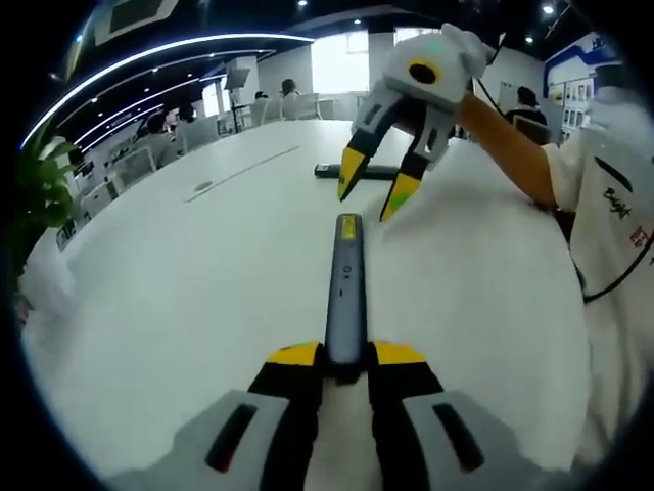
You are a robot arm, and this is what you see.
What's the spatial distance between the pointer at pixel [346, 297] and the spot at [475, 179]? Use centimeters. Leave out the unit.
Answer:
33.9
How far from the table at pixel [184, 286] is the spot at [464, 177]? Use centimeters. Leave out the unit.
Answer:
43.6
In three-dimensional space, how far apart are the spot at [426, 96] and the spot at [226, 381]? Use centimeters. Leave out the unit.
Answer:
27.4
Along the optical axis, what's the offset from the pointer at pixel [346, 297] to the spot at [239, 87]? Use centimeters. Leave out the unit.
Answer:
233.5
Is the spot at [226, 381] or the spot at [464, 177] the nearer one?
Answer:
spot at [226, 381]
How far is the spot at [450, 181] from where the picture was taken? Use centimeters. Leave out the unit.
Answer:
30.7
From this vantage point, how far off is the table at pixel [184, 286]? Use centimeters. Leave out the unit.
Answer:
16.2
